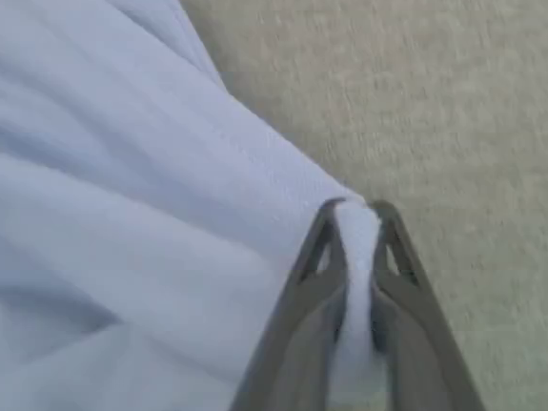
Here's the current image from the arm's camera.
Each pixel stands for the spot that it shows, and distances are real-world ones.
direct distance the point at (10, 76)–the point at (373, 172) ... 0.118 m.
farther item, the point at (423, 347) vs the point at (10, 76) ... The point at (10, 76).
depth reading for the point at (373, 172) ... 0.128 m.
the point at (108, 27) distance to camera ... 0.143 m.
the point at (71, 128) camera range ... 0.148 m.
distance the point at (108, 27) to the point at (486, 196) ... 0.119 m.
